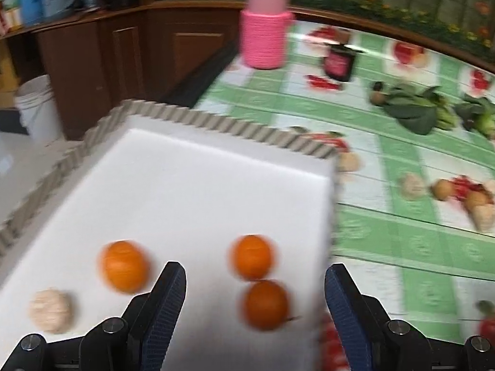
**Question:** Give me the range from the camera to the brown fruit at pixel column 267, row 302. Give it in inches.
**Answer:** 6.3 inches

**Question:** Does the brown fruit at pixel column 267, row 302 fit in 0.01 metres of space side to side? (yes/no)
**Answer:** No

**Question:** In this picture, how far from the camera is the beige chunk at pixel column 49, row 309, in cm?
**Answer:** 14.0 centimetres

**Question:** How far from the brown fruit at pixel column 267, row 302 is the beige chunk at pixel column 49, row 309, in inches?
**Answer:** 5.3 inches

